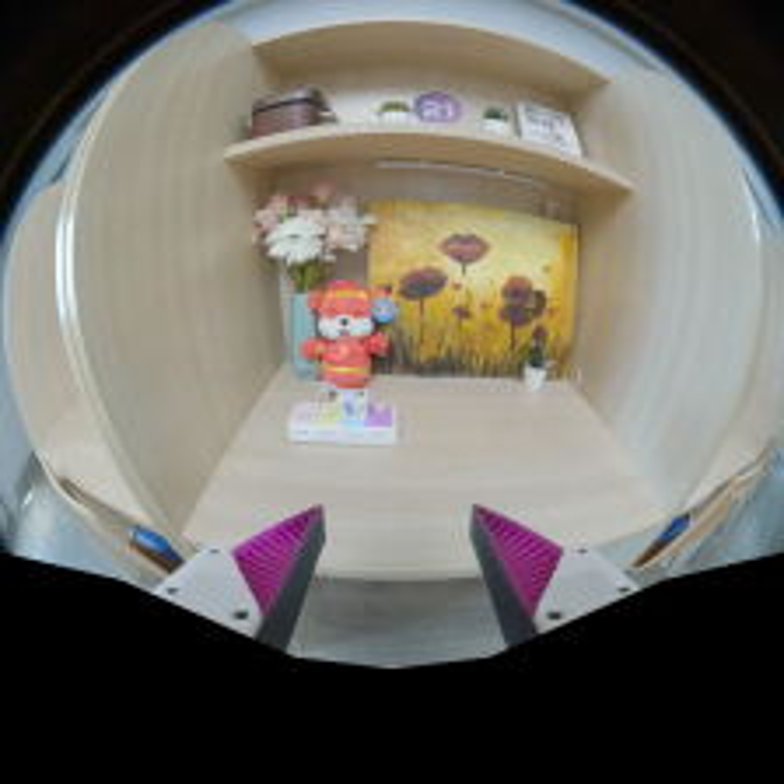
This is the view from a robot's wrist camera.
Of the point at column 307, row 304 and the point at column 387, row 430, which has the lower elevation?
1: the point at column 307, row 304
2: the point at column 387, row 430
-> 2
